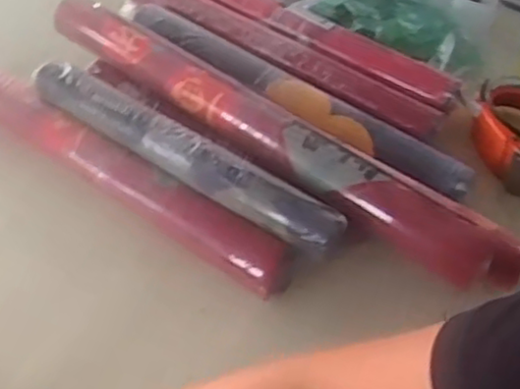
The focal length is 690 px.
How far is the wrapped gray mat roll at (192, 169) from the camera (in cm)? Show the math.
Endpoints: (35, 72), (337, 242)
Physical size ≈ 36.6 cm
Size in pixels = √((337 − 35)² + (242 − 72)²) = 347 px
Depth = focal length × physical size / size in pixels = 690 × 36.6 / 347 = 72.8 cm
